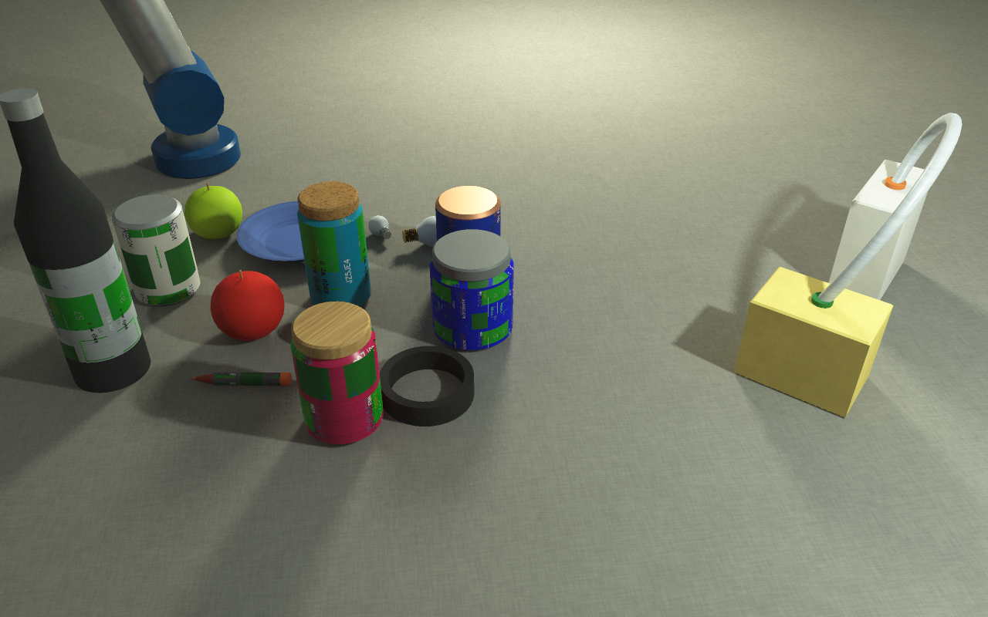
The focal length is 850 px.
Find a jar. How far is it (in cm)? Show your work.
Pixel: (472, 289)
Edges: (472, 229), (472, 350)
Size in pixels = 350 - 229 = 121 px
True size ≈ 12.9 cm
Depth = focal length · true size / size in pixels = 850 · 12.9 / 121 = 90.6 cm
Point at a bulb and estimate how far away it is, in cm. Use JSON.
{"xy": [422, 232], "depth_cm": 106.0}
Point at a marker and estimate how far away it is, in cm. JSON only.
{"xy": [246, 379], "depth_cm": 86.0}
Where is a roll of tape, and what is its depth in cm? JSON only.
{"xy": [430, 409], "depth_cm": 80.8}
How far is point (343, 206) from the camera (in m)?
0.893
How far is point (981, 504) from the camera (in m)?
0.745
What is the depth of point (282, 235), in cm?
109.7
